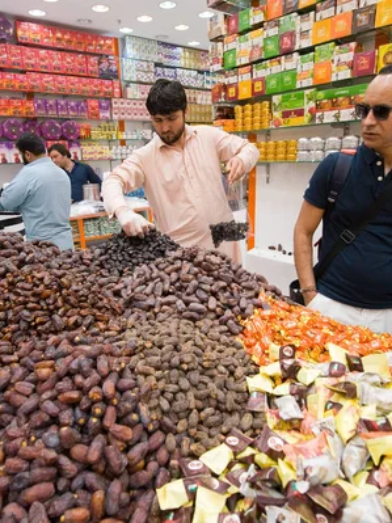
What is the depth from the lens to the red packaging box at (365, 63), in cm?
293.6
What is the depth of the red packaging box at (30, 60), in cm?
608.6
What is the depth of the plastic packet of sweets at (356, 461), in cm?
82.4
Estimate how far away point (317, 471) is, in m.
0.766
